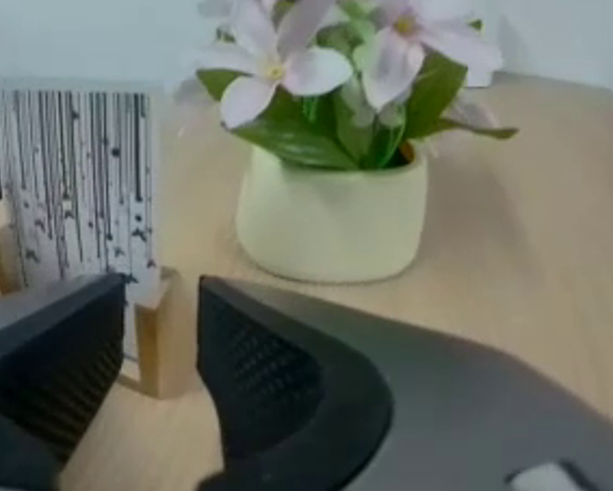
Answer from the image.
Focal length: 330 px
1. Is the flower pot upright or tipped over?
Upright
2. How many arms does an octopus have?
An octopus has eight arms.
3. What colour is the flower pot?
Pale cream-yellow
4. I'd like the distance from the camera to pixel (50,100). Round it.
around 7 cm
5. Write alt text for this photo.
Black gripper fingers in front of a potted flower arrangement and a patterned card in a wooden holder.
